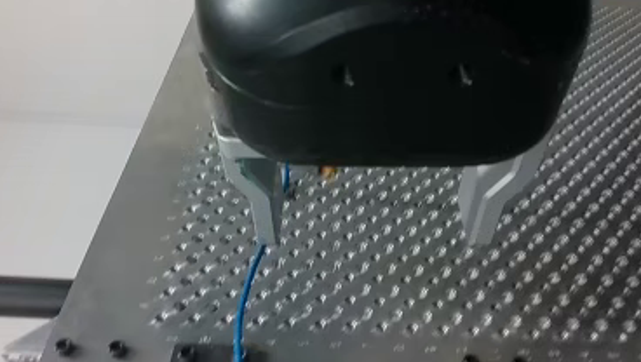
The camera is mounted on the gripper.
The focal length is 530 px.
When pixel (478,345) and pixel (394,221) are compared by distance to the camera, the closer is pixel (478,345).
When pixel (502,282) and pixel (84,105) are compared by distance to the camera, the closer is pixel (502,282).
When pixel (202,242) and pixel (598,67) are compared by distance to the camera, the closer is pixel (202,242).
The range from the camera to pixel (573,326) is 35.4 centimetres.
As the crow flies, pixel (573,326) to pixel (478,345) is 7.3 centimetres.
